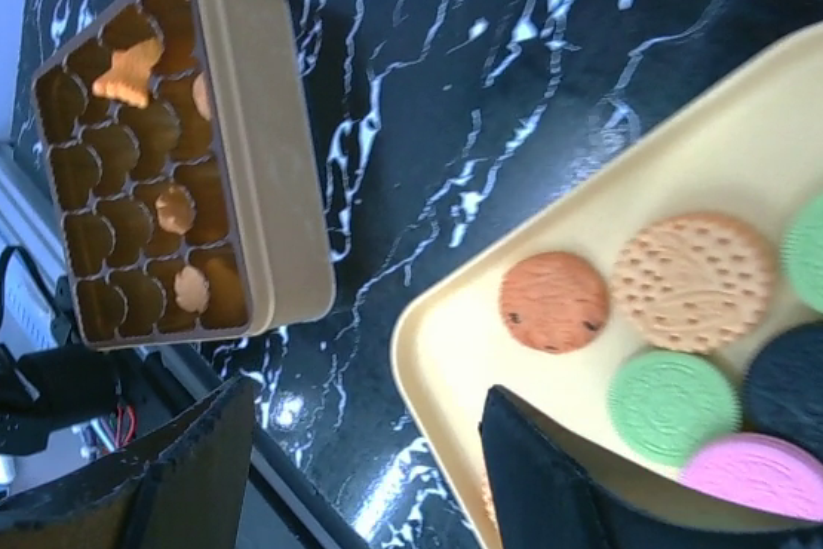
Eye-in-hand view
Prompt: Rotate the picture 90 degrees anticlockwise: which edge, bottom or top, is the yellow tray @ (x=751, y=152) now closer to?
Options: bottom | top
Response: top

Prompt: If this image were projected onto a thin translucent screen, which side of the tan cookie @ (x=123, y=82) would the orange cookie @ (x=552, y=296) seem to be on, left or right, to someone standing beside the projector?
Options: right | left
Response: right

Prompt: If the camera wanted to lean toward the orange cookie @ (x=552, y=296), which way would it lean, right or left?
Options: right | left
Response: right

